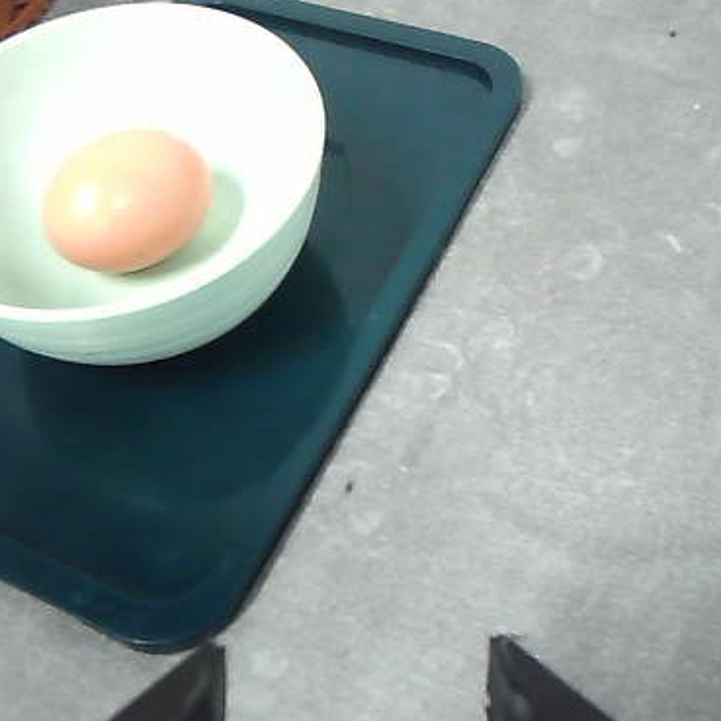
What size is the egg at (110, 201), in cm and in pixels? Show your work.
True size ≈ 5.3 cm
Edge pixels: (43, 201), (210, 201)
Size in the image = 210 - 43 = 167 px
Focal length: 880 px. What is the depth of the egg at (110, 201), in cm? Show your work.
Depth = focal length * true size / size in the image = 880 * 5.3 / 167 = 27.9 cm
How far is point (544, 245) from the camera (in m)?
0.314
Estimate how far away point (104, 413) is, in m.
0.291
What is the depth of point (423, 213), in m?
0.320
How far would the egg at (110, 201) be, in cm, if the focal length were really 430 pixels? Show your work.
Depth = focal length * true size / size in the image = 430 * 5.3 / 167 = 13.6 cm
